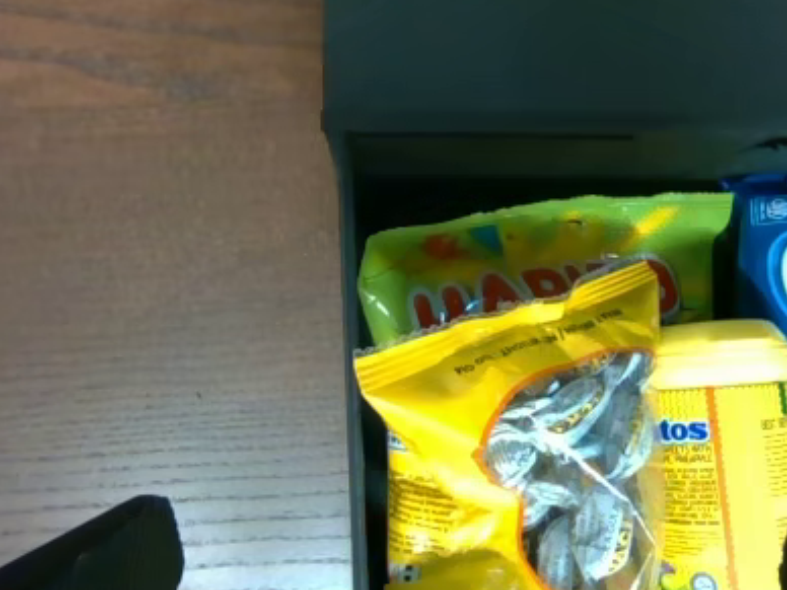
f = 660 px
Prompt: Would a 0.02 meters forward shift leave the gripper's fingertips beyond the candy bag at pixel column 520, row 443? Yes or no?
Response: no

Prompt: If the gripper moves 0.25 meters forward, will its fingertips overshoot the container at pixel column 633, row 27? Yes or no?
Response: yes

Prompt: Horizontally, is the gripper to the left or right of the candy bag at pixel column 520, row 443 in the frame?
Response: left

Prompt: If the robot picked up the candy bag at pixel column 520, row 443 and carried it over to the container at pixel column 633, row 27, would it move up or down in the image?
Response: up

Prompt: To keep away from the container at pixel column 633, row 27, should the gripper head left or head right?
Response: left

